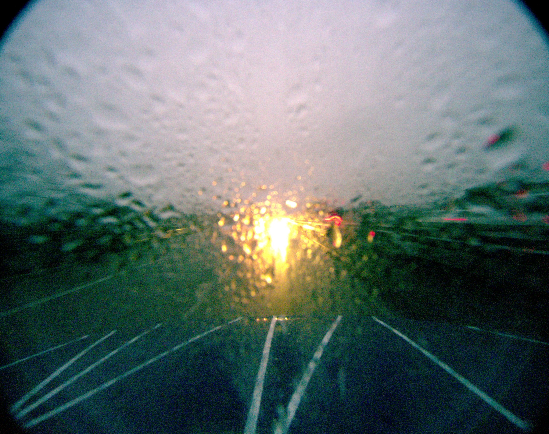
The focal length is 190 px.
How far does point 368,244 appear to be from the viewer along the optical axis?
6.45 metres

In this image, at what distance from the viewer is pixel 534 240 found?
124 inches

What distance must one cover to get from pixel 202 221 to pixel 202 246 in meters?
43.7

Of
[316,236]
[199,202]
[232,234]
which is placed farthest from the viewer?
[199,202]

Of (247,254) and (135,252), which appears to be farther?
(135,252)

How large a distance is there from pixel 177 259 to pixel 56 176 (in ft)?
58.1

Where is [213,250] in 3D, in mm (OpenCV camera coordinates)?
(-3321, 1683, 10267)

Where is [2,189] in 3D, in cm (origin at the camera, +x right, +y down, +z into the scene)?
(-1803, -197, 1270)

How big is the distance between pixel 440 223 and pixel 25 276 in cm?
1929

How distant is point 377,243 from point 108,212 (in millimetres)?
21865

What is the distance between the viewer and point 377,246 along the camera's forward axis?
811 centimetres

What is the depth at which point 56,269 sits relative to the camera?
23.9ft

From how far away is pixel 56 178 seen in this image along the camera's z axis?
16.5 meters

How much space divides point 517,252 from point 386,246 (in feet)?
12.3

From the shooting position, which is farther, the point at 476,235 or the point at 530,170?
the point at 530,170

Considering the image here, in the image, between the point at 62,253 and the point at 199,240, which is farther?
the point at 199,240

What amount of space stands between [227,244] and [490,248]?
11416 mm

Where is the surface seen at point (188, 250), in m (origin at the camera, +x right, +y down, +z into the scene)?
(-4.96, 1.77, 11.00)

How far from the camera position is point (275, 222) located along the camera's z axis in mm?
32162

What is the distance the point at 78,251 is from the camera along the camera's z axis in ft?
27.9

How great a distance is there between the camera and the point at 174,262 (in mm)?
7735

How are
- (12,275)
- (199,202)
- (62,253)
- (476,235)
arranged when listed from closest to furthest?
(476,235)
(12,275)
(62,253)
(199,202)

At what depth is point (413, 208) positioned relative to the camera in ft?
242
